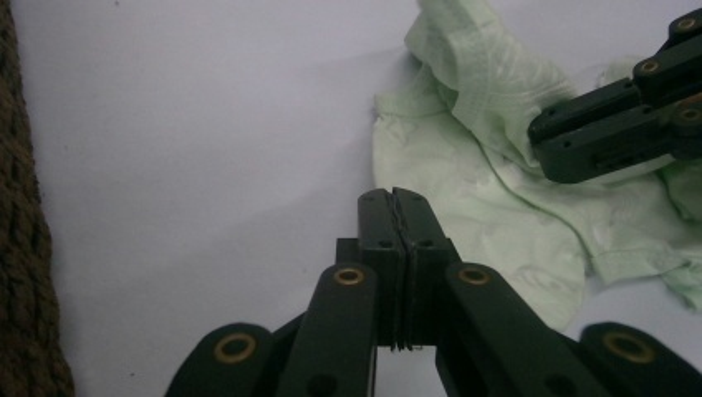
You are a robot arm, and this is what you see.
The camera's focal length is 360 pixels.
Between point <528, 148> and point <272, 90>, the one lying at greater depth is point <272, 90>.
The distance from the camera to point <161, 239> is 13.5 centimetres.
From the viewpoint of this photo, point <401, 215> is 9.3 centimetres away.
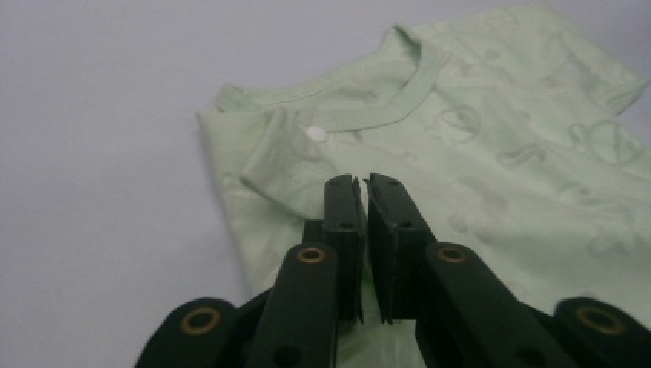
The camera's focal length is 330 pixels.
Between point <228, 262> and point <389, 106>, the one lying at greater depth is point <389, 106>.
The distance from the camera to point <20, 100> is 15.5 centimetres.
From the viewpoint of this photo, point <92, 111> is 15.4 centimetres away.
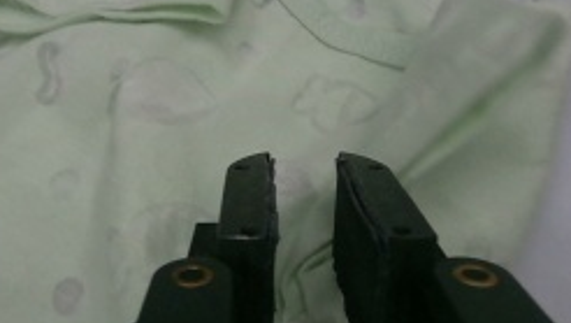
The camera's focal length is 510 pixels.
Between point <504, 42> and point <379, 84>, the one lying at greater depth is point <379, 84>.
The distance from the camera to point <516, 249> is 10.8 centimetres.
From the viewpoint of this photo, point <509, 56> is 10.8 centimetres away.
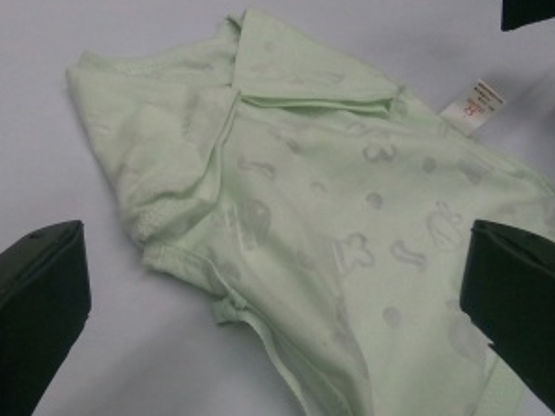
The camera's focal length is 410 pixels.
Between point <150, 148> and point <221, 319>, the one lying at greater depth is point <150, 148>.
The distance from the camera to point <428, 398> is 15.1 centimetres.
From the viewpoint of this photo, point <98, 144> is 18.1 centimetres away.
